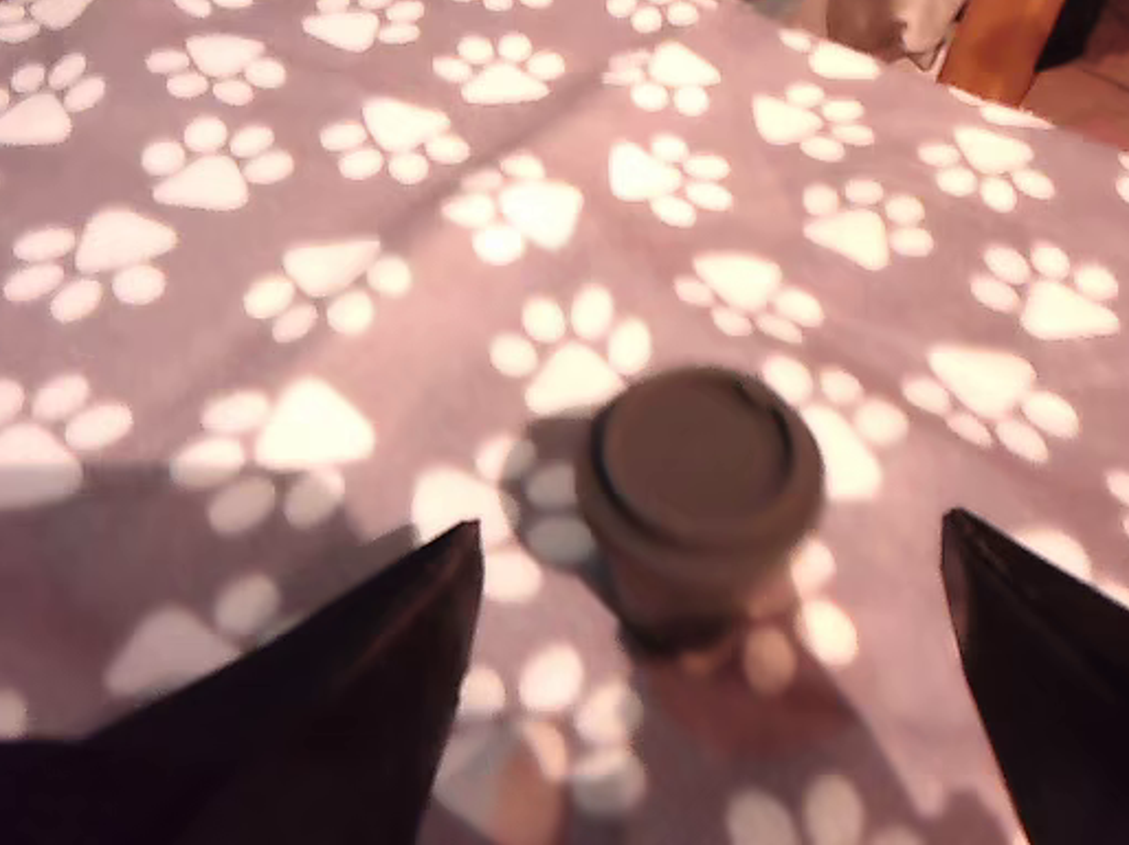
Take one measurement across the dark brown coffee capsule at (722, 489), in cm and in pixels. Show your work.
Real size ~ 3.4 cm
Edges: (592, 540), (819, 452)
Apparent size = sqrt((819 - 592)**2 + (540 - 452)**2) = 243 px
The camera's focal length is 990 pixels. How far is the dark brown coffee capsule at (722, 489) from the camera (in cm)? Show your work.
Depth = focal length * real size / apparent size = 990 * 3.4 / 243 = 13.9 cm
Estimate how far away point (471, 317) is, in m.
0.203
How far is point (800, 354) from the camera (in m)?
0.200
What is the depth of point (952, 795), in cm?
14.7
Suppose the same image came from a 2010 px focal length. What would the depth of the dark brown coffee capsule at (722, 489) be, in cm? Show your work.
Depth = focal length * real size / apparent size = 2010 * 3.4 / 243 = 28.1 cm
